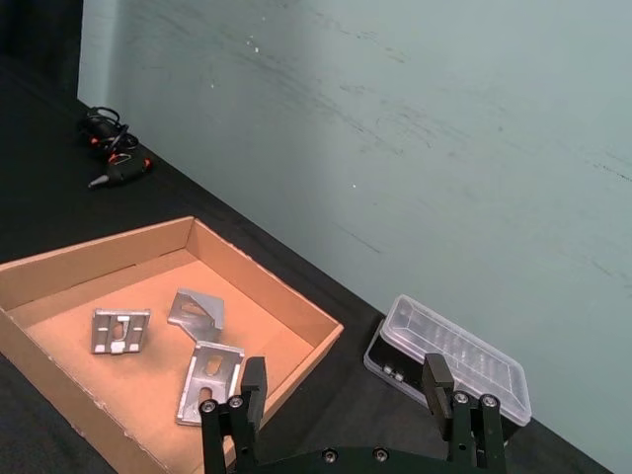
[INFO] the box near 259,292 range from camera (inches): 15.7
[INFO] depth to the desk near 40,168 (inches): 17.6
[INFO] Euclidean distance the surface at 186,396 to the surface at 558,337 (inches): 24.3
[INFO] sensor-to-surface at 476,171 distance (inches): 25.3
[INFO] the surface at 372,278 depth (from camera) (inches): 30.6
